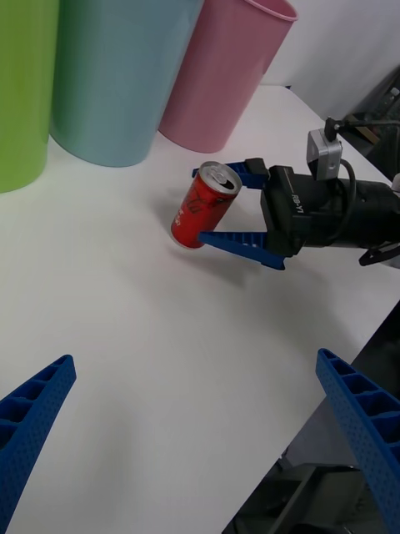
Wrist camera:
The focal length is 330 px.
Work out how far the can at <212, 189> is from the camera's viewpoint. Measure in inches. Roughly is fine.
The can at <212, 189> appears at a camera distance of 14 in.

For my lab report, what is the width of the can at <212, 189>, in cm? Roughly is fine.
To fit around the can at <212, 189>, the fingers should spread 5 cm.

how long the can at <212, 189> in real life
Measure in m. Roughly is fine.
Physically, the can at <212, 189> is about 0.11 m in length.

